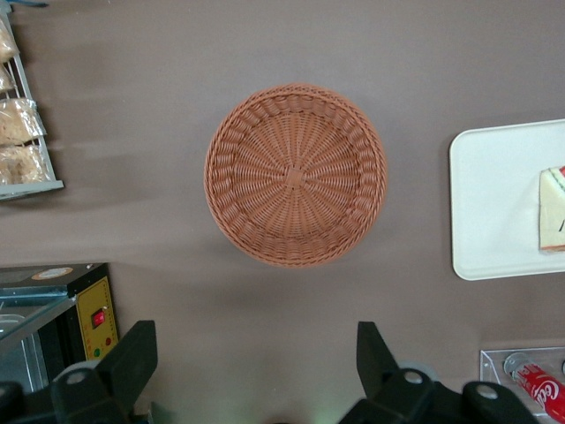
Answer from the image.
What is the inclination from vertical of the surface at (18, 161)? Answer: about 79°
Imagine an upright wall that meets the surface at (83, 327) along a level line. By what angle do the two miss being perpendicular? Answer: about 88°
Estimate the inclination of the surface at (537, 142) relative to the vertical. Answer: about 90°
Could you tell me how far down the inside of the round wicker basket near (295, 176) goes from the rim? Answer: about 1.9 in
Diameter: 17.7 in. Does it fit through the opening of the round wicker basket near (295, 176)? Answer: no
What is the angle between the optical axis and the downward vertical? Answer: about 9°
